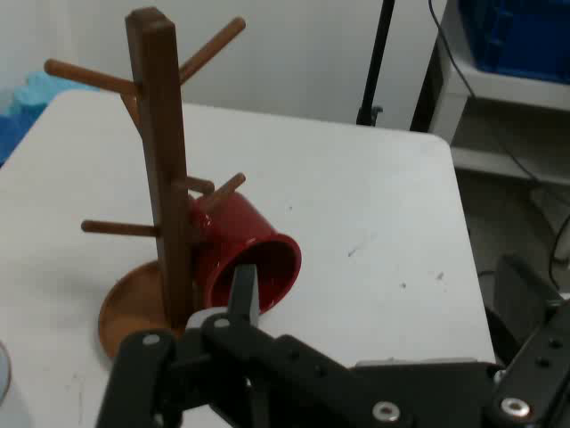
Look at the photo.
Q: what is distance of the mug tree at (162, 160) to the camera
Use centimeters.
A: Looks like 37.5 cm.
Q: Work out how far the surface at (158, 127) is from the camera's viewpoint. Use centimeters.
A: It's 36.0 cm away.
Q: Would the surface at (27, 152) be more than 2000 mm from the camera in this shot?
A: No
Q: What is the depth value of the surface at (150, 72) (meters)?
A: About 0.335 m from the camera.
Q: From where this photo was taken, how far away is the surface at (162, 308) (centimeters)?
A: Close to 52.9 cm.
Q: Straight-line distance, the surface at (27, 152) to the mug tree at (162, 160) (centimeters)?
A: approx 40.5 cm
